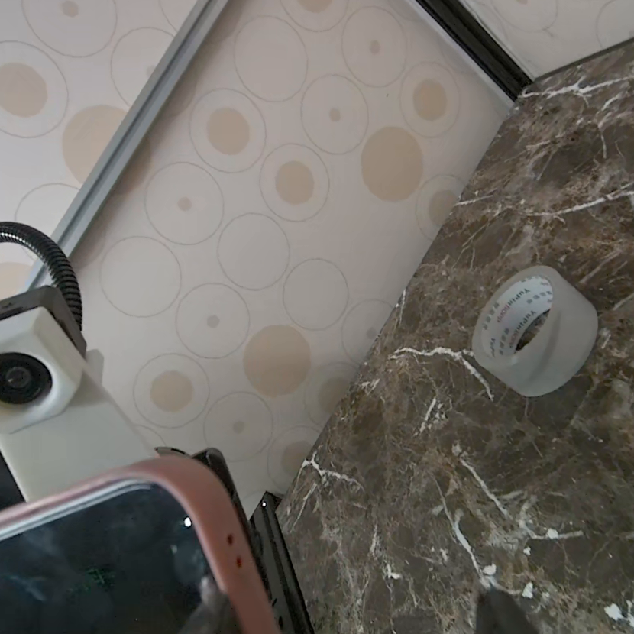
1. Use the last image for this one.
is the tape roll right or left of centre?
Right
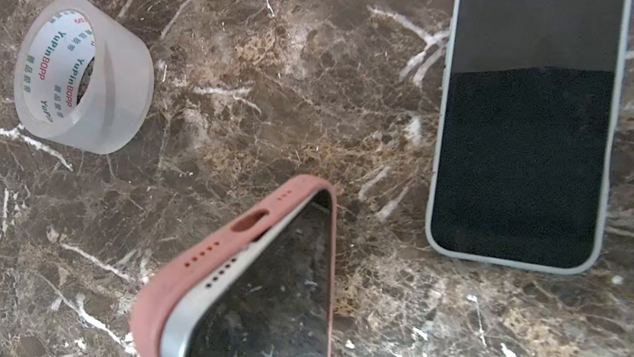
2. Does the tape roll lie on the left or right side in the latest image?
Left
